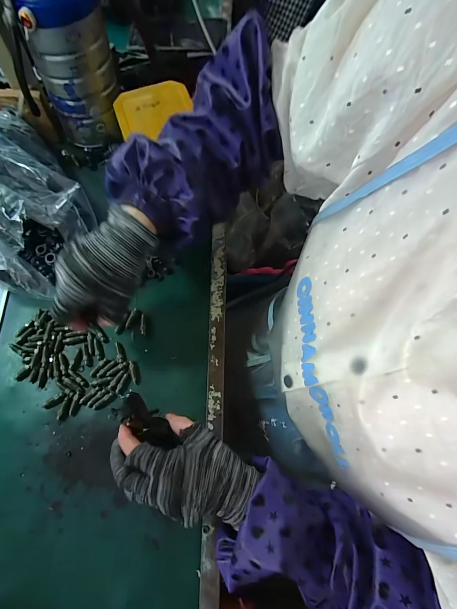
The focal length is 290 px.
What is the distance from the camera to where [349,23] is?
0.24m

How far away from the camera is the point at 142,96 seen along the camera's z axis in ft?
1.42

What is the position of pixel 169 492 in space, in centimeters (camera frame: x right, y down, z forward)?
(-4.7, 15.0, 19.9)

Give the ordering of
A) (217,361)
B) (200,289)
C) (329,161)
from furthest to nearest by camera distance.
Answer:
(200,289), (217,361), (329,161)

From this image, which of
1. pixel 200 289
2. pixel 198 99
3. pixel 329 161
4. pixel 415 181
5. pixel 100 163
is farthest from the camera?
pixel 100 163

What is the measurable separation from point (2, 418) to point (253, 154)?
393 millimetres

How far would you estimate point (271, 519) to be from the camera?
202mm

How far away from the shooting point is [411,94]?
0.20m

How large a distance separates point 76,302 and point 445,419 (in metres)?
0.28

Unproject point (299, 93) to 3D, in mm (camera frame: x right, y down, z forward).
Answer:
(48, -151, 263)

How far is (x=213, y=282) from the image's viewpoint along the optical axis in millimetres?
394

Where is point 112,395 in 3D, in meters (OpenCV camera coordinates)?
(-0.140, 0.112, 0.311)

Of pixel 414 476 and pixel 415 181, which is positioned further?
pixel 415 181

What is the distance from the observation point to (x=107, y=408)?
0.31 meters

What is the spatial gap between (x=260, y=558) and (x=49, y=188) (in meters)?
0.43

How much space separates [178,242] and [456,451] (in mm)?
259

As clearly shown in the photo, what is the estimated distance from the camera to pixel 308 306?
270 millimetres

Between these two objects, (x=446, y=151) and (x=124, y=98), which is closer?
(x=446, y=151)

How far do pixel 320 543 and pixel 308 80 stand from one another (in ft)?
1.16

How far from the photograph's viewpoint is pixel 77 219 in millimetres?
355

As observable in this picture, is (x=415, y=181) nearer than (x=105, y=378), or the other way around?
(x=415, y=181)

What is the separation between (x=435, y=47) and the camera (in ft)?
0.64

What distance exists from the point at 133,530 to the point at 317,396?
23.6cm
